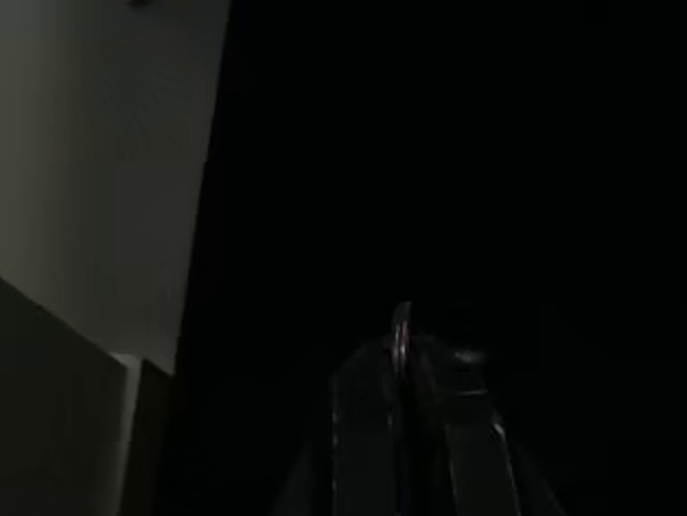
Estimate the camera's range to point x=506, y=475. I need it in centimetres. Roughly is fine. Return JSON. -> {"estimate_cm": 8}
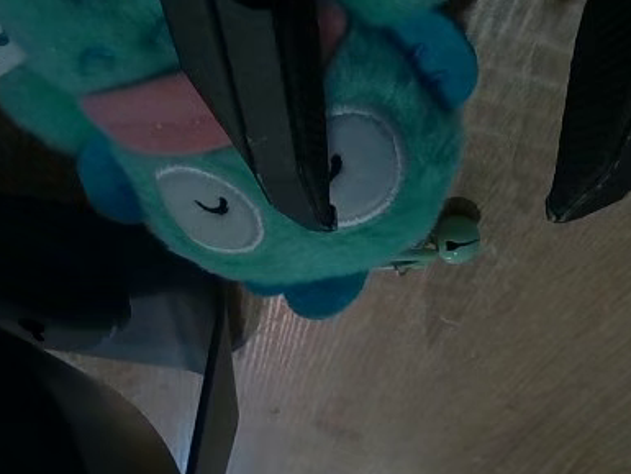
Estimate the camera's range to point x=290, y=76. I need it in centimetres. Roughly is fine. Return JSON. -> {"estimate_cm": 8}
